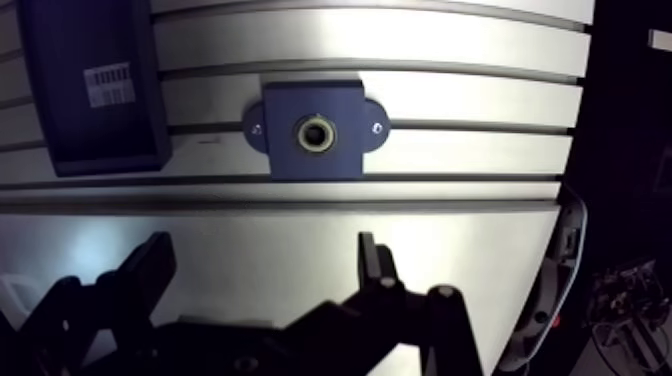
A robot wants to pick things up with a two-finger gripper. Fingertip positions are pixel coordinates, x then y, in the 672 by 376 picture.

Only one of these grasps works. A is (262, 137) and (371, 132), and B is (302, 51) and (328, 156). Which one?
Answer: A

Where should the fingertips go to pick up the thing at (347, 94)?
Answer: [[261, 129], [373, 125]]

